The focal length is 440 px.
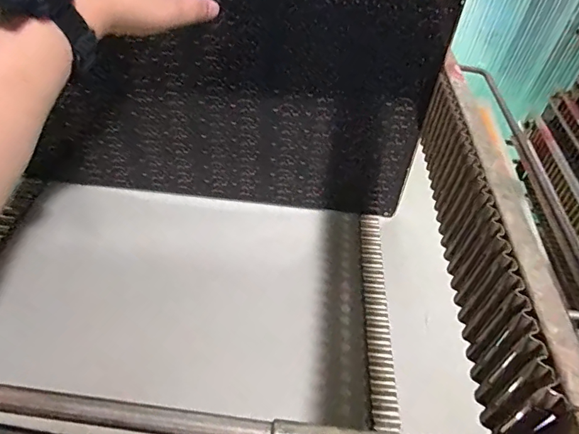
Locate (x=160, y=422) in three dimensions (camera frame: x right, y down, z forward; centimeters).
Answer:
(-6.6, 10.3, 23.6)

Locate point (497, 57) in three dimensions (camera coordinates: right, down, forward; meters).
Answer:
(0.681, -0.528, 1.426)

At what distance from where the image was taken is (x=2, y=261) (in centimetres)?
52.0

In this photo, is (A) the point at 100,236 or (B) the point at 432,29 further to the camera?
(A) the point at 100,236

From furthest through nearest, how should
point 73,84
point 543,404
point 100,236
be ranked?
1. point 100,236
2. point 73,84
3. point 543,404

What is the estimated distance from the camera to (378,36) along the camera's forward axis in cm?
41.5

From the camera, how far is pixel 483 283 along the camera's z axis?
302 millimetres

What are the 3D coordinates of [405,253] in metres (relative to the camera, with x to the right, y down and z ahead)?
(0.145, 0.042, 0.570)

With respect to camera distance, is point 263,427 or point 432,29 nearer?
point 263,427

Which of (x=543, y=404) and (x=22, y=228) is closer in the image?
(x=543, y=404)

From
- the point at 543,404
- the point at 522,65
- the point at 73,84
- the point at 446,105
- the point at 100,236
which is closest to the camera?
the point at 543,404

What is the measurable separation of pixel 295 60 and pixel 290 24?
41mm

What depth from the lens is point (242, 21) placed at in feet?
1.360

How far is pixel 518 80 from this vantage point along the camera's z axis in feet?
4.810

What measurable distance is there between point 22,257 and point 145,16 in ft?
1.129

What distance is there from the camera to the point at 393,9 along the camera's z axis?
392 mm

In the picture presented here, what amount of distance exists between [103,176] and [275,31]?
0.315m

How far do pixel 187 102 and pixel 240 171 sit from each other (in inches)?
4.42

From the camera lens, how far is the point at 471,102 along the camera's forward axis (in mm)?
390

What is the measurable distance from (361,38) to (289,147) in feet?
0.520

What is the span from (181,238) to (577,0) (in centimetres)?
139.6

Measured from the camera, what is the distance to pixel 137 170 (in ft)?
1.884

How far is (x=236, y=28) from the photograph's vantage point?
42.0 centimetres
